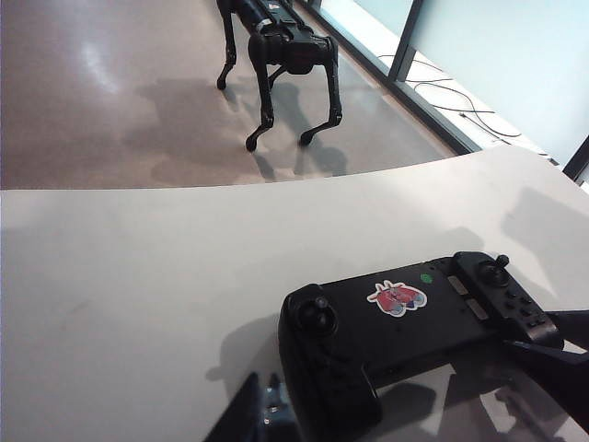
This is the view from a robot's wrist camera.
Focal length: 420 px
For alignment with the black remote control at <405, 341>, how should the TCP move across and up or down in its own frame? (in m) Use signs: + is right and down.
+0.087, +0.156

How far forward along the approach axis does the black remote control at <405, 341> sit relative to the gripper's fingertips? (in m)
0.173

